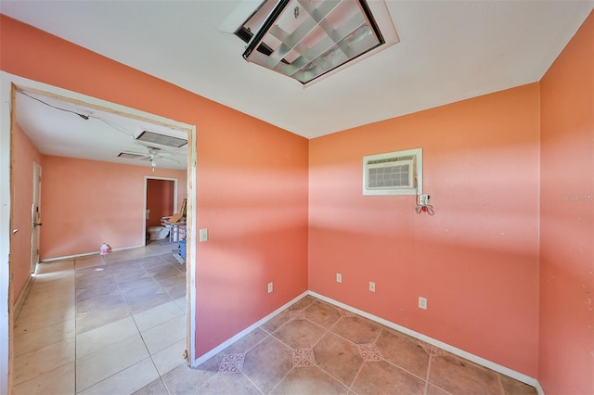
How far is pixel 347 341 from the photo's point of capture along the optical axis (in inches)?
75.4

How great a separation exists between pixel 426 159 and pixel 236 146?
1885 millimetres

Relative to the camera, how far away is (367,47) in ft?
3.69

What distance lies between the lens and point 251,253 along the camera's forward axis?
210 cm

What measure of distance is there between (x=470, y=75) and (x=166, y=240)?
739 centimetres

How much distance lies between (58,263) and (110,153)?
2.46 metres

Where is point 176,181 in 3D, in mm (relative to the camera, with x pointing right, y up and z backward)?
(-3781, 511, -6074)

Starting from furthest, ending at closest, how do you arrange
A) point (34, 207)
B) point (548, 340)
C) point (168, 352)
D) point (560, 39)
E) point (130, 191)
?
point (130, 191)
point (34, 207)
point (168, 352)
point (548, 340)
point (560, 39)

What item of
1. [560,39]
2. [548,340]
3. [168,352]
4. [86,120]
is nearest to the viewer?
[560,39]

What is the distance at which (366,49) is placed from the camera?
44.6 inches

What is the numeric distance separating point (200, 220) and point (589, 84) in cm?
248

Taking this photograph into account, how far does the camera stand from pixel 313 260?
9.21 ft

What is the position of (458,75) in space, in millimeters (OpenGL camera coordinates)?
(1174, 885, -1399)

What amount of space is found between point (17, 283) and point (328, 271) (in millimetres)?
3948

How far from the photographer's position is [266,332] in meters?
2.06

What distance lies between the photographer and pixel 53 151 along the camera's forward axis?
3717 mm

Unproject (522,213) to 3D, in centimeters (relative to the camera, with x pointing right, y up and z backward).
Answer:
(175, -13, -149)

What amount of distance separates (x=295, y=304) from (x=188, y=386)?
1.39 metres

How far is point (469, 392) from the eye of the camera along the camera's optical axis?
4.63ft

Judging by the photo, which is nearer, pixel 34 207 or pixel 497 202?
pixel 497 202

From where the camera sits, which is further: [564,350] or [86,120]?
[86,120]

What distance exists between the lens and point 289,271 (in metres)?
2.56

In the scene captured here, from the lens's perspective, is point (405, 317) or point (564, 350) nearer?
point (564, 350)
